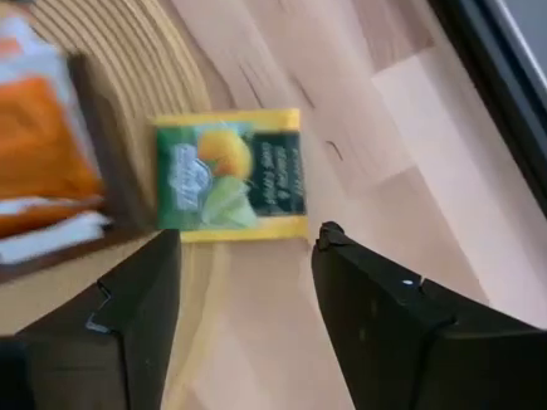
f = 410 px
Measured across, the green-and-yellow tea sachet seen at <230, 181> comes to 7 cm.
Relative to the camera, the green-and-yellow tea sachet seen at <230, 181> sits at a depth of 21 cm.
